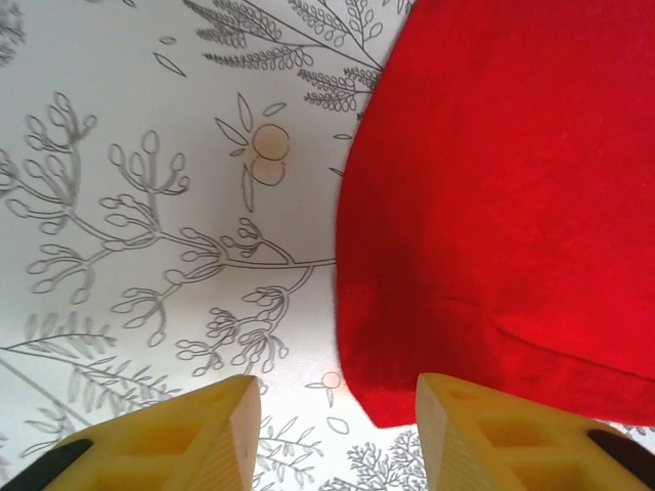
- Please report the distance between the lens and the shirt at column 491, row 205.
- 13.1 cm
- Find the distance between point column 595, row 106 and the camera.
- 13.3 cm
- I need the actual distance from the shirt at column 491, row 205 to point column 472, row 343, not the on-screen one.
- 4.7 cm
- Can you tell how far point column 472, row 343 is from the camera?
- 13.6 cm
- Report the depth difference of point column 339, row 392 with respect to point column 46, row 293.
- 2.2 cm
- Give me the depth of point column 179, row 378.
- 11.9 cm
